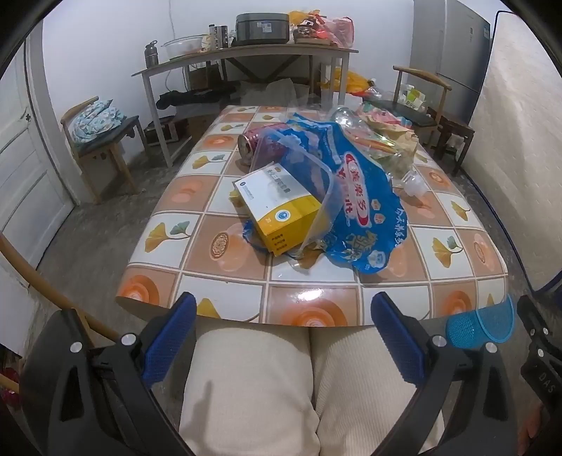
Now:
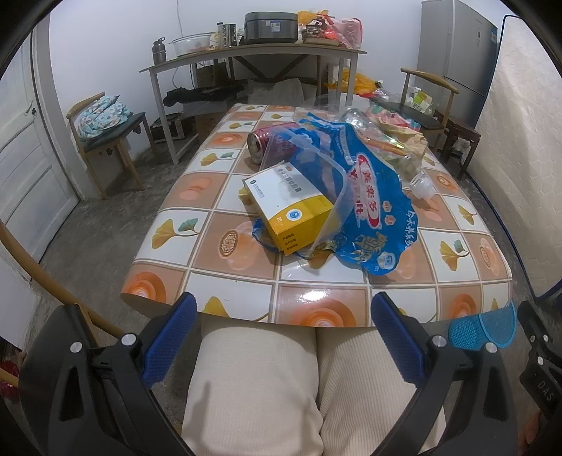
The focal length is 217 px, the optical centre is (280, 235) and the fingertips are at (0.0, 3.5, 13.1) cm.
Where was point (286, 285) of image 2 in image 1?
[277, 285]
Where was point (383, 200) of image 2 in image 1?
[372, 198]
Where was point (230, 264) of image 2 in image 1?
[222, 265]
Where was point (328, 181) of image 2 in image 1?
[318, 181]
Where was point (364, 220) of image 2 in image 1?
[353, 219]
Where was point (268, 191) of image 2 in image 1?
[258, 192]
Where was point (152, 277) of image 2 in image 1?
[145, 280]
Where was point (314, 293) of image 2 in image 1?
[304, 293]
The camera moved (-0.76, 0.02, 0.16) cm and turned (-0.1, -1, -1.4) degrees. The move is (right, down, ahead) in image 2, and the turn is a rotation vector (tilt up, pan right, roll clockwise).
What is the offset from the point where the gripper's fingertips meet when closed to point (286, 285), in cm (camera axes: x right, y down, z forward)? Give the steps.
Same point in image 1: (277, 285)
Lens distortion: small
Corrected for the turn = (277, 285) rotated by (0.1, 1, 1.4) degrees = (280, 285)
Shift in x = 280 − 286 = -6 px, too small to triangulate
Depth ≈ 22.6 cm
Right of the camera = (x − centre x) × depth / focal length = (286 − 280) × 22.6 / 217 = 0.6 cm
Down from the camera = (y − centre y) × depth / focal length = (285 − 235) × 22.6 / 217 = 5.2 cm
Offset = (right, down, depth) − fingertips = (0.6, 5.2, 22.6) − (0.0, 3.5, 13.1) = (0.6, 1.7, 9.5) cm
Between the fingers? no
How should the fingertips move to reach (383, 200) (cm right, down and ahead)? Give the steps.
Same point in image 1: (372, 198)
Lens distortion: small
Corrected for the turn = (372, 198) rotated by (0.1, 1, 1.4) degrees = (377, 200)
Shift in x = 377 − 383 = -6 px, too small to triangulate
Depth ≈ 21.1 cm
Right of the camera ≈ 11.0 cm
Down from the camera ≈ -3.8 cm
Offset = (right, down, depth) − fingertips = (11.0, -3.8, 21.1) − (0.0, 3.5, 13.1) = (11.0, -7.3, 8.0) cm
Between the fingers? no
